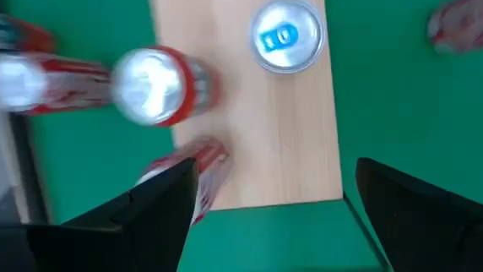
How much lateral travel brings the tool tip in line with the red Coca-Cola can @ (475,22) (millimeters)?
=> It's 206 mm right.
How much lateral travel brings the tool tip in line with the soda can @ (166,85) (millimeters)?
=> It's 74 mm left.
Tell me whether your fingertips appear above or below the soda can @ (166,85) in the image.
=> In the image, the fingertips are below the soda can @ (166,85).
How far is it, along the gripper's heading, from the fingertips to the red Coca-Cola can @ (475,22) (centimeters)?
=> 18.4 cm from the fingertips.
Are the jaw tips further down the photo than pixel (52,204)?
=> No.
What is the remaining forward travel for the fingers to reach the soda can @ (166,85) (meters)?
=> 0.102 m or so.
